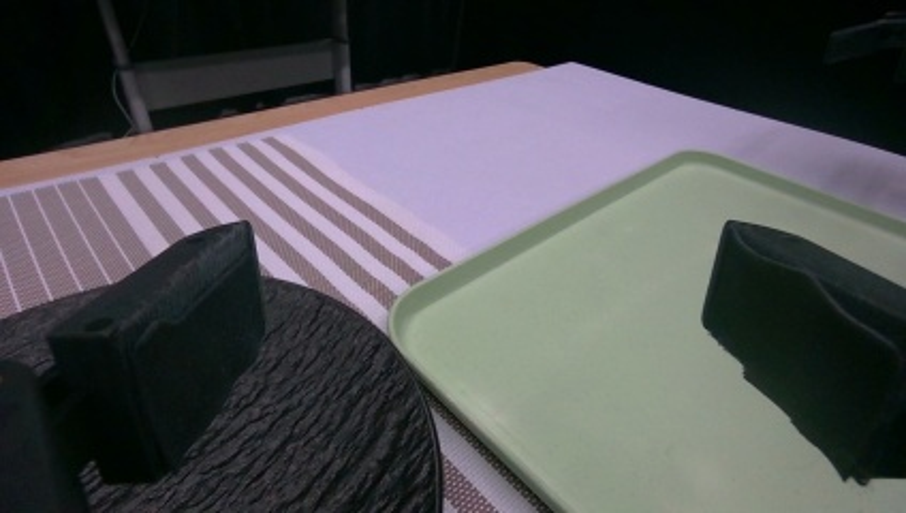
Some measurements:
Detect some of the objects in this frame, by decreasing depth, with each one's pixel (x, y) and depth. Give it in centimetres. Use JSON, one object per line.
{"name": "metal chair", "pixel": [174, 82], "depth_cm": 150.8}
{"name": "striped placemat", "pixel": [315, 225], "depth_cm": 30.9}
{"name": "green tray", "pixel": [575, 347], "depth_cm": 23.6}
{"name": "black textured round plate", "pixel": [330, 415], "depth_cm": 18.2}

